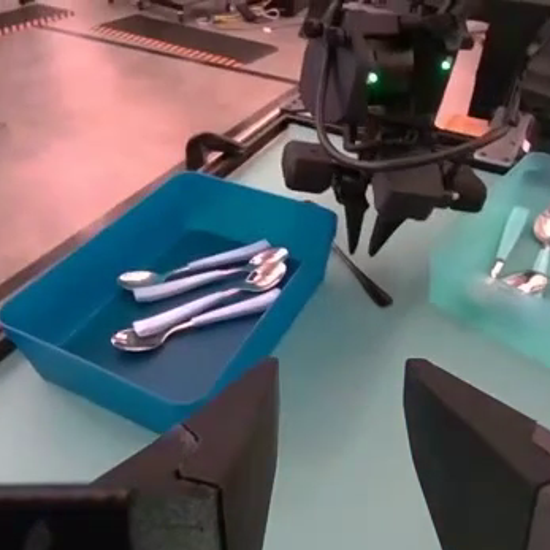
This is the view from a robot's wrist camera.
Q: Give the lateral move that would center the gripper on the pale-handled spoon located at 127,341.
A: 15.8 cm to the left
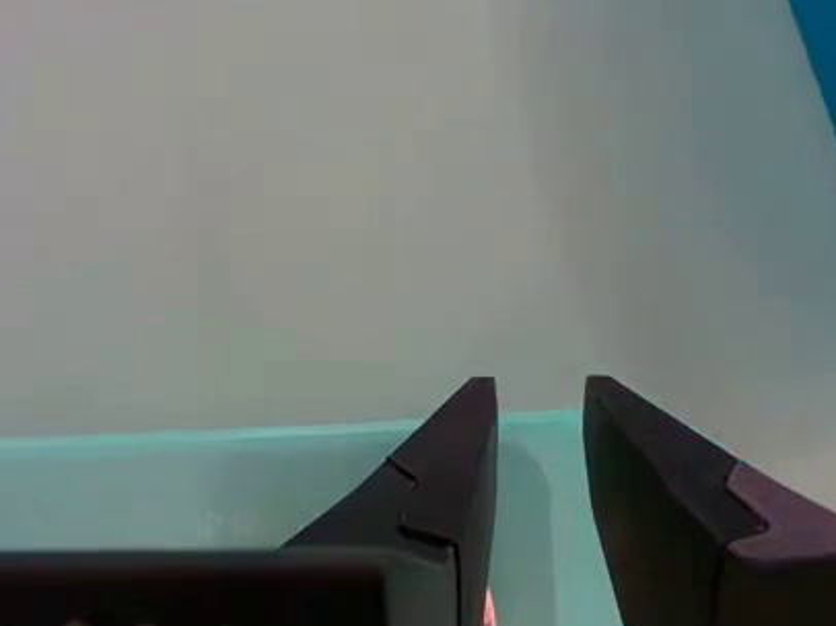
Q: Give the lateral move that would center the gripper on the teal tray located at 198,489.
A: 8.9 cm to the left
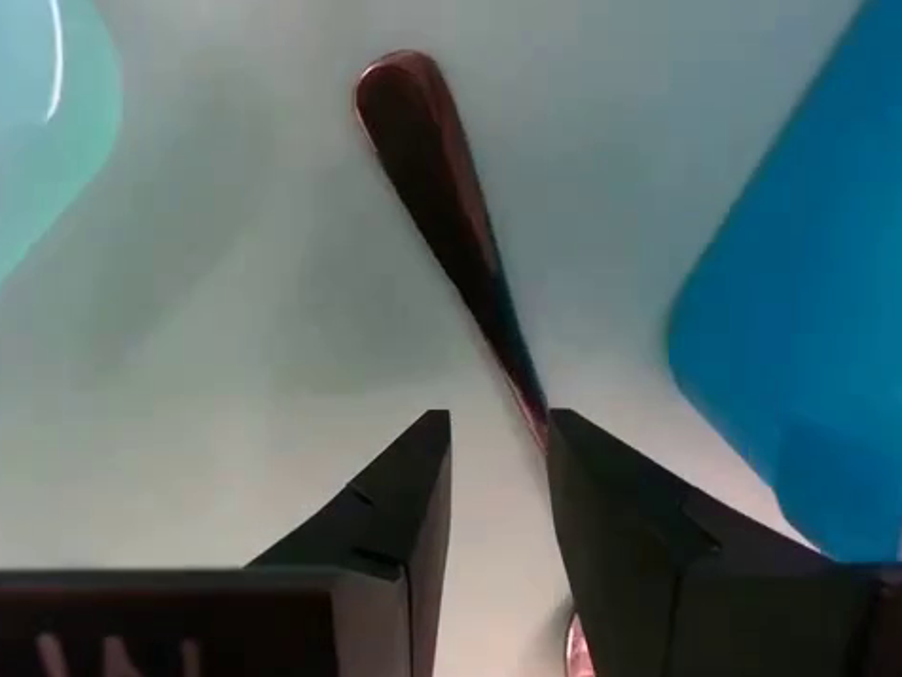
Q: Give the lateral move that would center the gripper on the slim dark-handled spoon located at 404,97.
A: 2.0 cm to the left
